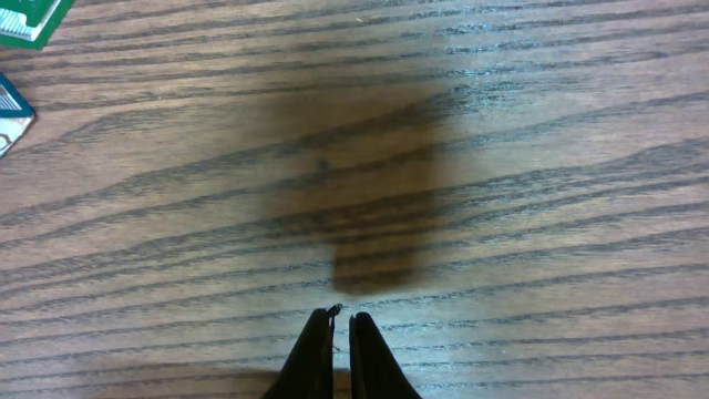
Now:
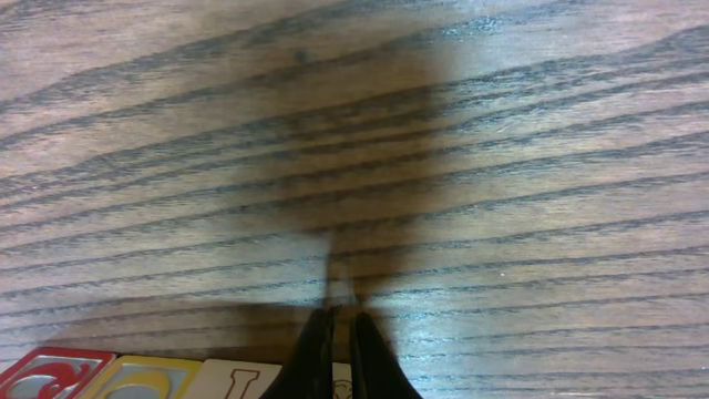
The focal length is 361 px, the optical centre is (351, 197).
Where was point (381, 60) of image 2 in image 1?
[391, 168]
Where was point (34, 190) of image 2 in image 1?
[93, 268]
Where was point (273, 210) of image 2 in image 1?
[297, 290]
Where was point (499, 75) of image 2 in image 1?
[492, 182]
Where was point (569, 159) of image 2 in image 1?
[559, 251]
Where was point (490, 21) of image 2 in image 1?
[483, 139]
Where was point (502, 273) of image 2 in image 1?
[503, 350]
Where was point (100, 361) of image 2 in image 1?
out of view
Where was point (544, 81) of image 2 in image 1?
[532, 187]
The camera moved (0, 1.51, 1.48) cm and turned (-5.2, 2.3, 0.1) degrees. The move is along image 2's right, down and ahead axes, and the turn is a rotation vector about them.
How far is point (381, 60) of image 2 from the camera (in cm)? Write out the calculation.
Same point in image 1: (391, 168)
Lens distortion: small
With the camera's turn undone = (391, 168) rotated by (5.2, -2.3, -0.1) degrees = (377, 135)
Disparity in y = 135 - 60 = 75 px
Pixels from centre = 135 - 197 = -62 px
Depth = (focal length * move down - pixels from centre * move ahead) / disparity = (361 * 1.51 - (-62) * 1.48) / 75 = (545.11 - (-91.76)) / 75 = 636.87 / 75 = 8.5 cm
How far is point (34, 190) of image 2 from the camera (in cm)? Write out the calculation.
Same point in image 1: (93, 268)
Lens distortion: small
With the camera's turn undone = (93, 268) rotated by (5.2, -2.3, -0.1) degrees = (74, 237)
Disparity in y = 237 - 190 = 47 px
Pixels from centre = 237 - 197 = 40 px
Depth = (focal length * move down - pixels from centre * move ahead) / disparity = (361 * 1.51 - 40 * 1.48) / 47 = (545.11 - 59.2) / 47 = 485.91 / 47 = 10.3 cm
